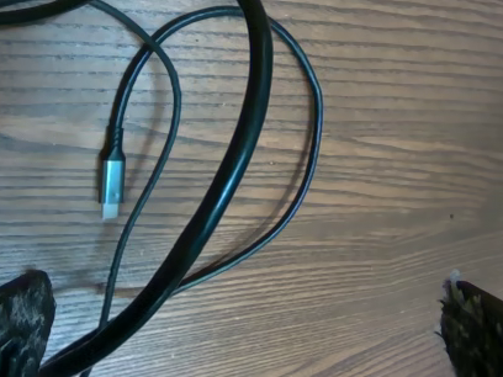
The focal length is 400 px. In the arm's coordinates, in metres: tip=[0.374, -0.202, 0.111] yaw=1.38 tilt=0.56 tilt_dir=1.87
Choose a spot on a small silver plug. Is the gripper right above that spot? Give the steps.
Small silver plug: pixel (111, 181)
Where the gripper would land: (133, 180)
Gap right in the picture ≈ -0.012 m
Gap up in the picture ≈ 0.002 m
Picture right, in the arm's axes = (cos(yaw), sin(yaw)) = (cos(1.38), sin(1.38)) = (0.190, 0.982)
Picture up, in the arm's axes = (-sin(yaw), cos(yaw)) = (-0.982, 0.190)
Move = gap right · picture right + gap up · picture up = -0.012 · (0.190, 0.982) + 0.002 · (-0.982, 0.190) = (-0.004, -0.011) m
Target = tip + move = (0.374, -0.202) + (-0.004, -0.011) = (0.370, -0.213) m
Length of the move = √((-0.004)² + (-0.011)²) = 0.012 m
Lined up (within 0.02 m)? 0.012 < 0.02, so yes
